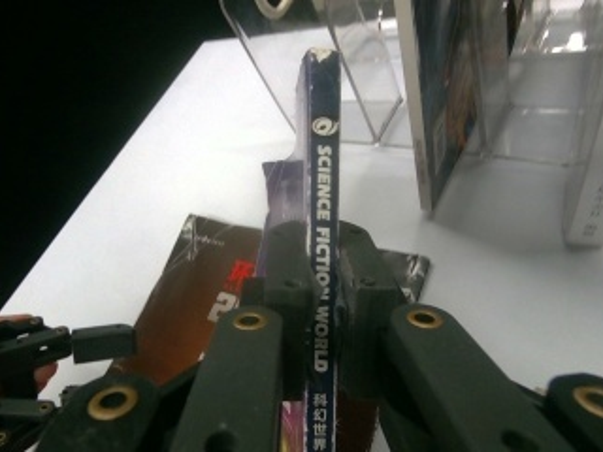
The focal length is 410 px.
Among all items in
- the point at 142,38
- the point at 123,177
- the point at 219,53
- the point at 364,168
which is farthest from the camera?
the point at 142,38

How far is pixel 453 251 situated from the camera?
0.252 m

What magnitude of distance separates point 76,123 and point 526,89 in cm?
124.0

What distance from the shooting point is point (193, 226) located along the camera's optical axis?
351 millimetres

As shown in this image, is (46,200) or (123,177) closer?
(123,177)

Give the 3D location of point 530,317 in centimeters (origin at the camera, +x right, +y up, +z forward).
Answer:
(11.6, -4.7, 21.5)

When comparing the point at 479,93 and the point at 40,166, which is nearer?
the point at 479,93

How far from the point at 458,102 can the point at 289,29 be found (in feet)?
0.503

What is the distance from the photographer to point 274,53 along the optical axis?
0.320 metres

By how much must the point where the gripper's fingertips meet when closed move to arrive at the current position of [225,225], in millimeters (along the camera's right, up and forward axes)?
(-66, 7, 229)

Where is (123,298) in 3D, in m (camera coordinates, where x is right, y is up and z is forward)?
(-0.161, -0.065, 0.359)

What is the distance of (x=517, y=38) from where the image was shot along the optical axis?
31.9cm

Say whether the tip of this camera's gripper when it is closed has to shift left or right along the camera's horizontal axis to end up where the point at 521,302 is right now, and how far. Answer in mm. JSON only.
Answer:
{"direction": "right", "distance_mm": 113}

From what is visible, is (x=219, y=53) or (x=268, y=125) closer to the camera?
(x=268, y=125)

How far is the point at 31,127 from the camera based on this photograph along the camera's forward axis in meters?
1.087

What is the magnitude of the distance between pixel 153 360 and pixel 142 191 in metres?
0.209

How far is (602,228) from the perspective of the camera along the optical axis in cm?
20.6

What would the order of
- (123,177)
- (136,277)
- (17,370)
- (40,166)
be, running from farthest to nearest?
(40,166) > (123,177) > (136,277) > (17,370)

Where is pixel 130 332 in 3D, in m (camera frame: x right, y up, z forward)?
(-0.113, -0.071, 0.265)

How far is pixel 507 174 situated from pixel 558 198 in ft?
0.107

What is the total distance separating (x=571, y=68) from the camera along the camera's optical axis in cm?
28.9

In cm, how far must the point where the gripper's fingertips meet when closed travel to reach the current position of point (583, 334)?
16.5

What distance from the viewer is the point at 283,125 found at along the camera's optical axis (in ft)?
1.288

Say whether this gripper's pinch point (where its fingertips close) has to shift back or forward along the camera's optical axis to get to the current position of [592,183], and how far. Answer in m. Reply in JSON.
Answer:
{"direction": "forward", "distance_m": 0.069}

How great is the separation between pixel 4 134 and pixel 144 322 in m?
1.024

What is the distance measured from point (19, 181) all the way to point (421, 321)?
129.8 centimetres

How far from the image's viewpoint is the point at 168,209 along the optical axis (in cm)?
40.1
